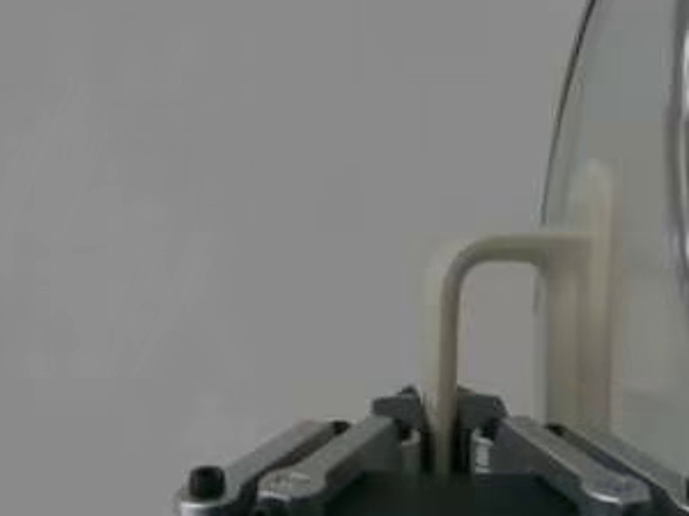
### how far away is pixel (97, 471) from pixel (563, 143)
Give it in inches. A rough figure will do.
15

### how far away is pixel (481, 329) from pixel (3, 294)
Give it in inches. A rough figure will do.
12

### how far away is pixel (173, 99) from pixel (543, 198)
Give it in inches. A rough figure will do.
10

